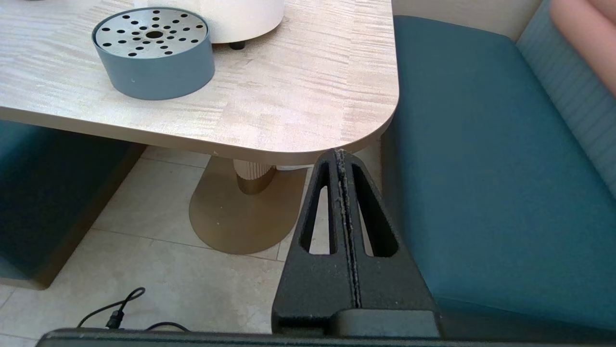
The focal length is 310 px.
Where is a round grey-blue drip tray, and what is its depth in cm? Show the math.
Pixel: (154, 52)
Endpoints: (102, 62), (211, 43)
Size in pixels = √((211 - 102)² + (62 - 43)²) = 111 px
Actual size ≈ 11.2 cm
Distance from the camera = focal length · actual size / size in pixels = 310 · 11.2 / 111 = 31.3 cm
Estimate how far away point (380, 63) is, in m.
0.446
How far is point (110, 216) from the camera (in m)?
1.019
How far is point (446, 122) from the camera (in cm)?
86.3
